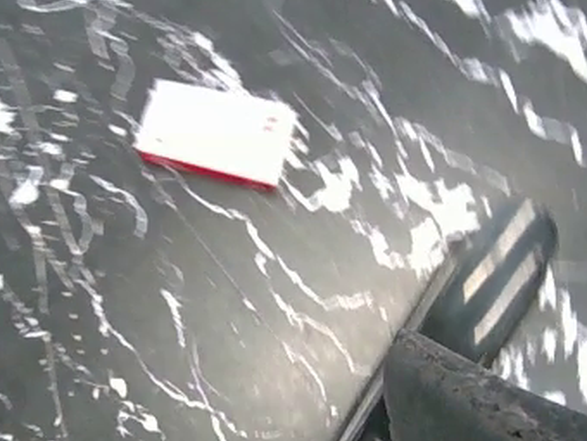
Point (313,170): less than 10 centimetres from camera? no
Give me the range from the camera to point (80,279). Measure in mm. 346 millimetres
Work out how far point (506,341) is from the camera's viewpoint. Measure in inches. 13.0 inches
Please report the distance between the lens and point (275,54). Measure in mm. 382 millimetres
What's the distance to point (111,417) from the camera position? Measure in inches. 12.8 inches
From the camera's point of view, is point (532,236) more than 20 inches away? no
